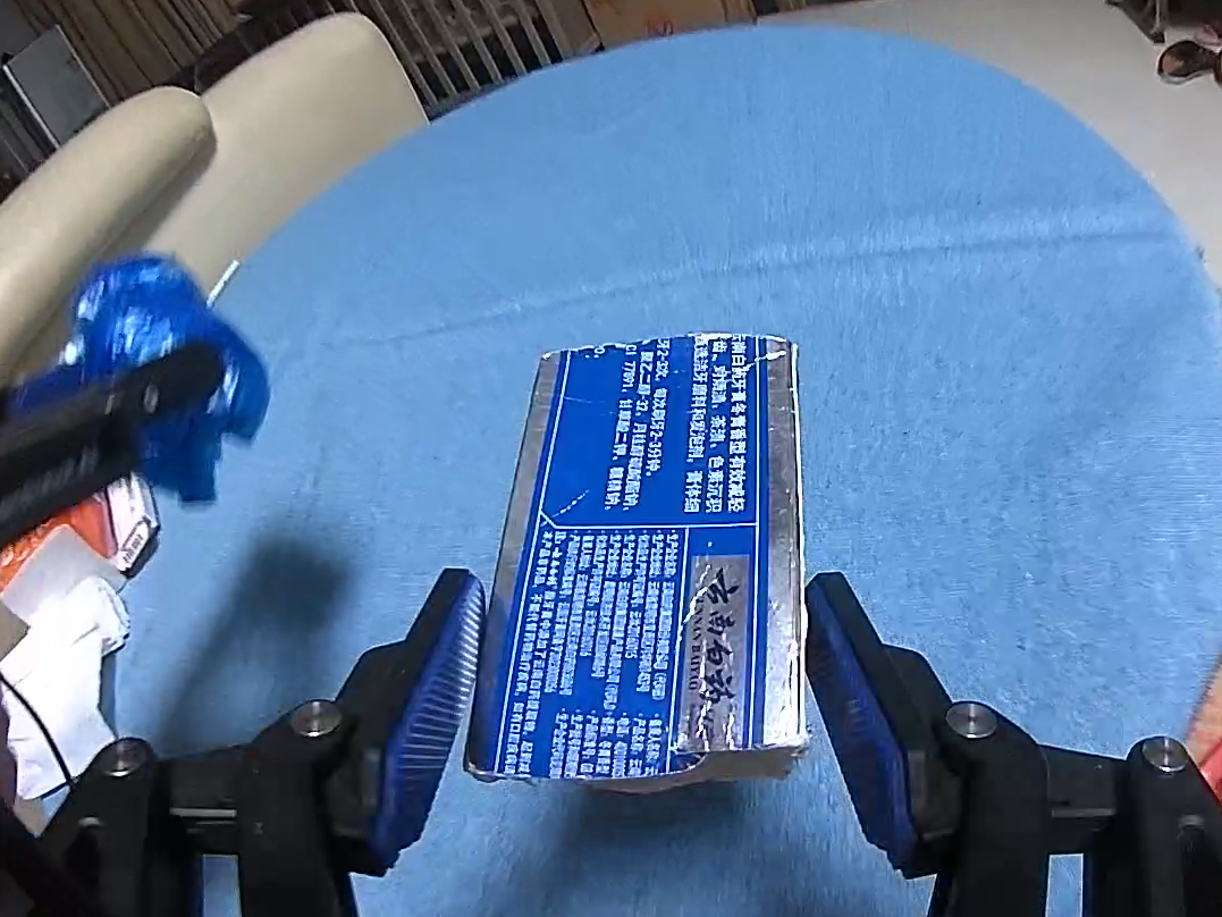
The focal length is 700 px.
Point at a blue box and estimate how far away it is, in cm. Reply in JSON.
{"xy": [645, 625], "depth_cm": 11.1}
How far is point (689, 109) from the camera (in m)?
0.500
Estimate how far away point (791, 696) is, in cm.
9.9
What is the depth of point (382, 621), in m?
0.275
